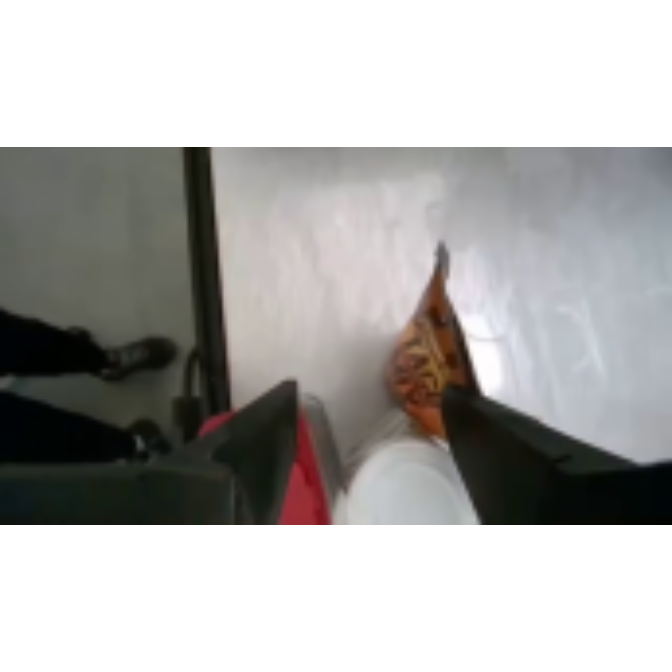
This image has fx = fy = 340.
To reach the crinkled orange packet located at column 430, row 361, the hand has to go right.
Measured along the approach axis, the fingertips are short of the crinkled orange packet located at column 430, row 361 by 2.8 cm.
